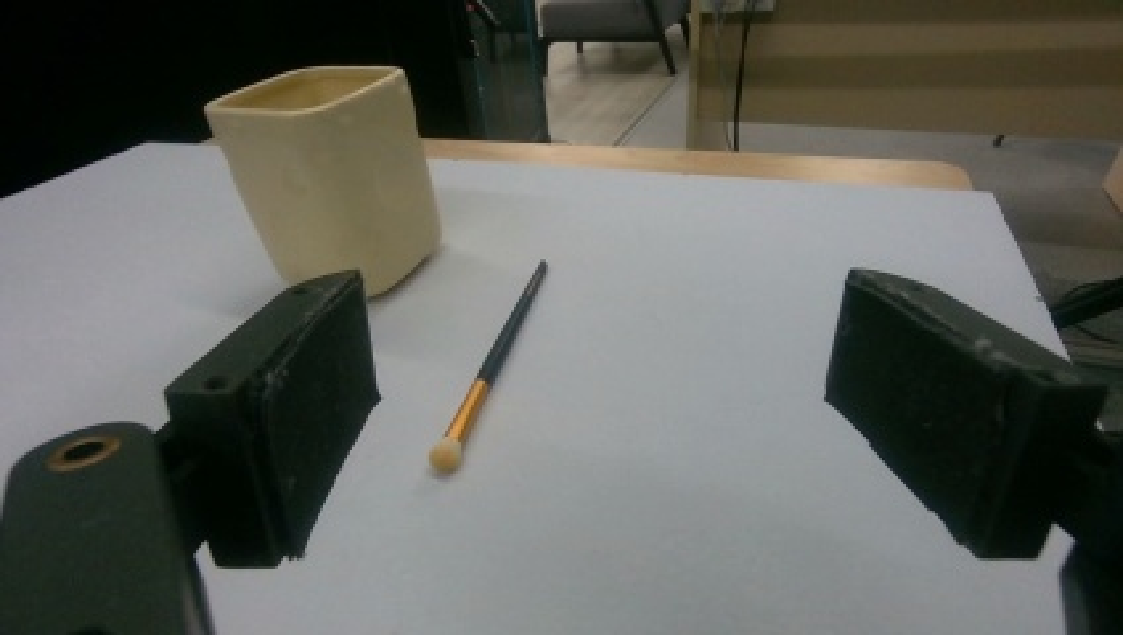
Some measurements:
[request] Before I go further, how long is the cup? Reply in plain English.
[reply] 14.2 cm or so.
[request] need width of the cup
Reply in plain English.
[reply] 9.9 cm wide.
